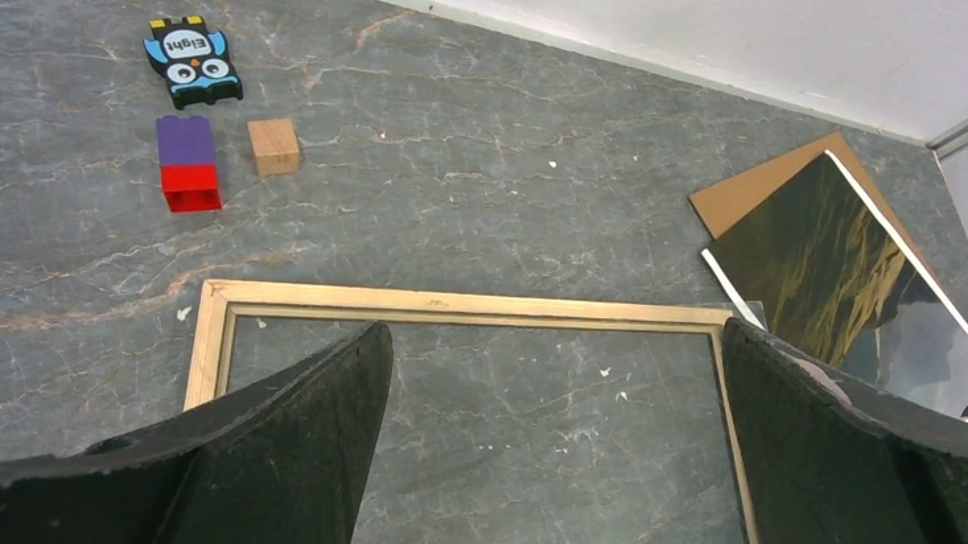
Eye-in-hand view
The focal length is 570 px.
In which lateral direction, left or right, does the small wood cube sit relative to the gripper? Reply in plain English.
left

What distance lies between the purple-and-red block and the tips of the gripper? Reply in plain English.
0.365 m, roughly.

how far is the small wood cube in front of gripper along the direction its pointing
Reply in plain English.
Something like 0.262 m.

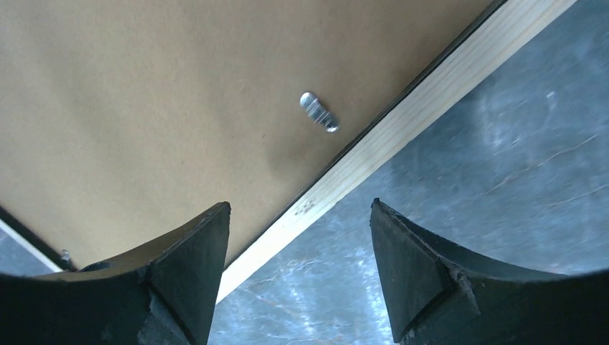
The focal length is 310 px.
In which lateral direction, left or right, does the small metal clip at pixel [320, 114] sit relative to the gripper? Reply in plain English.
right

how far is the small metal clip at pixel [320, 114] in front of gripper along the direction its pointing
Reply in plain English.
Something like 0.037 m.

